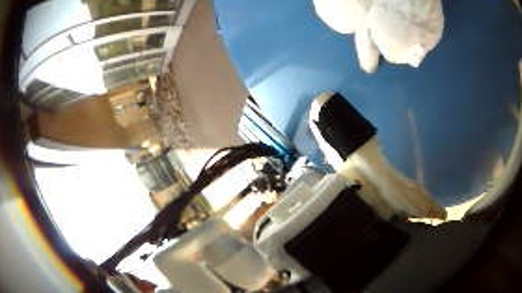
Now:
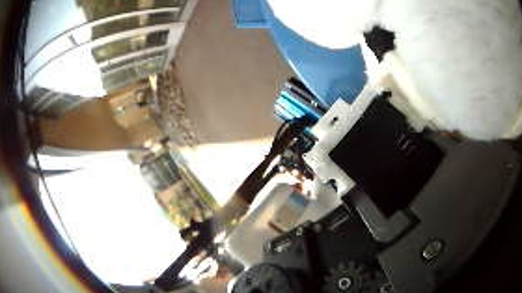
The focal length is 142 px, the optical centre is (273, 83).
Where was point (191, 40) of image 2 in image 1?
[186, 44]
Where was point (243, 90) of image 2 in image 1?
[233, 97]
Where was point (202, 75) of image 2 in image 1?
[196, 79]
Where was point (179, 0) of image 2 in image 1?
[175, 4]
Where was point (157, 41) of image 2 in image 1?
[156, 44]
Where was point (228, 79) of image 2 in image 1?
[219, 85]
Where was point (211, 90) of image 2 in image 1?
[204, 95]
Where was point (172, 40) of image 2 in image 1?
[169, 43]
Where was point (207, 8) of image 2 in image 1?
[202, 12]
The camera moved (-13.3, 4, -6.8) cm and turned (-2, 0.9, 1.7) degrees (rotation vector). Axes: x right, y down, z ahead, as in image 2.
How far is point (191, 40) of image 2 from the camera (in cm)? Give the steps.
Match in image 1: (186, 44)
Lens distortion: too large to triangulate
Depth: about 234.0 cm
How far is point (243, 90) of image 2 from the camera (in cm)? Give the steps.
Match in image 1: (233, 97)
Lens distortion: small
With the camera's turn undone = (233, 97) rotated by (2, -0.9, -1.7) degrees = (231, 93)
Shift in x = 231 - 243 = -12 px
Pixels from centre = 231 - 273 = -42 px
Depth = (focal length * move right - pixels from centre * move ahead) / shift = (142 * (-13.3) - (-42) * (-6.8)) / (-12) = (-1888.6 - 285.6) / (-12) = -2174.2 / (-12) = 181.2 cm
